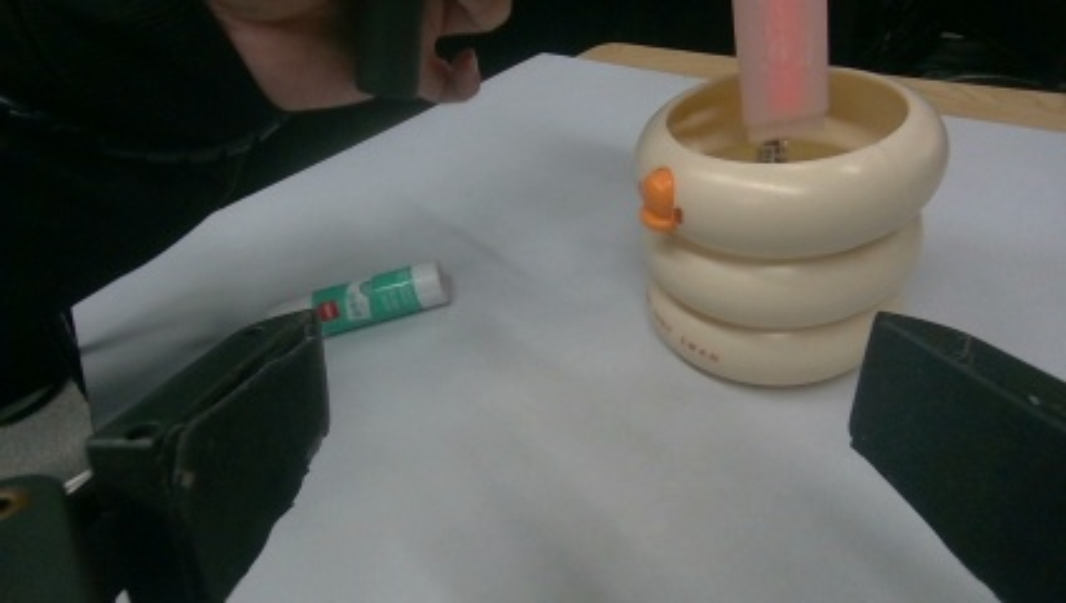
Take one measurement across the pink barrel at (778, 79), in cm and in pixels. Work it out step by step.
Physical span ~ 2.8 cm
Opposite edges: (741, 81), (829, 77)
Span in the image = sqrt((829 - 741)**2 + (81 - 77)**2) = 88 px
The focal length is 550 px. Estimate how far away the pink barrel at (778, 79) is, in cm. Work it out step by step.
Distance = focal length * physical span / span in the image = 550 * 2.8 / 88 = 17.5 cm
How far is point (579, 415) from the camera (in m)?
0.232
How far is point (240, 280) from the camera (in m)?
0.378
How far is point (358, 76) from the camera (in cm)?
20.5
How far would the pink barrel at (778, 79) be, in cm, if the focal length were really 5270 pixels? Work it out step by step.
Distance = focal length * physical span / span in the image = 5270 * 2.8 / 88 = 167.7 cm
